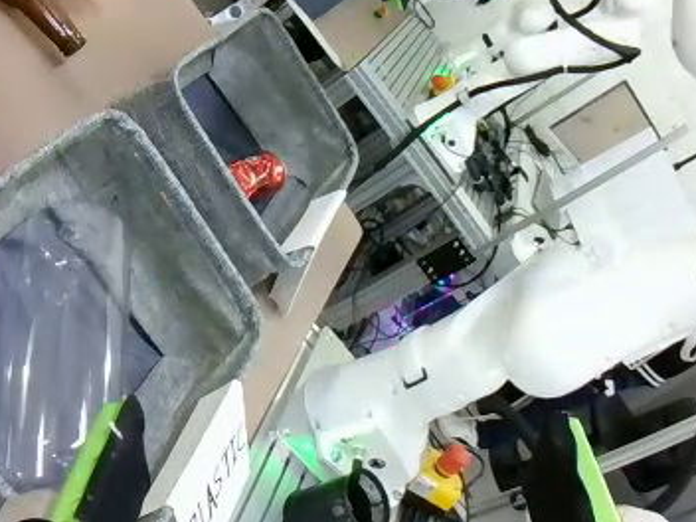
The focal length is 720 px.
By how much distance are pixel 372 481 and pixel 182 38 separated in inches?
23.41

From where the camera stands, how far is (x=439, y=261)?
2.085 metres

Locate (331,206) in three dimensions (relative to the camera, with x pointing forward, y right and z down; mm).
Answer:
(792, -18, -60)

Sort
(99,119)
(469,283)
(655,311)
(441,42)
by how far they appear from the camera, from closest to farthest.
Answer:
(99,119) → (655,311) → (469,283) → (441,42)

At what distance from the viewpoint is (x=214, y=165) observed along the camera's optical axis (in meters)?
0.612

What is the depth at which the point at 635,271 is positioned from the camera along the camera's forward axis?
700 mm

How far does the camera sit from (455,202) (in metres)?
1.900

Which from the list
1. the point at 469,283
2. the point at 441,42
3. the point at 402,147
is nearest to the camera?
the point at 402,147

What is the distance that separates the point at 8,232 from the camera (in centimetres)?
50.3

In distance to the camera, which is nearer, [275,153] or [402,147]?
[275,153]

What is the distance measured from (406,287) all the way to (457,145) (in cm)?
48.5

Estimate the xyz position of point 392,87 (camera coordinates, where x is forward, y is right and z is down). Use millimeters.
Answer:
(1902, 124, -467)

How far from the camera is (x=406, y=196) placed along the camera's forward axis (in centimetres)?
202.0

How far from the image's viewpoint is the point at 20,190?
0.494 meters

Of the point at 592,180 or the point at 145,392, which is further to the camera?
the point at 592,180

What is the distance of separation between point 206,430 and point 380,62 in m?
1.603

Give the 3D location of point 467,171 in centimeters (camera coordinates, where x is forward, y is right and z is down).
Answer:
(197.1, 33.5, -24.9)

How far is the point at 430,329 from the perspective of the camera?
0.898 m

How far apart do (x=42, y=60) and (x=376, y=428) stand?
1.903 feet

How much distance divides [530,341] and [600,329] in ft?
0.252

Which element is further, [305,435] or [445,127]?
[445,127]

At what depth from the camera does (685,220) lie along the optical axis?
1664mm

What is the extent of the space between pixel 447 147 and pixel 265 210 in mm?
1153
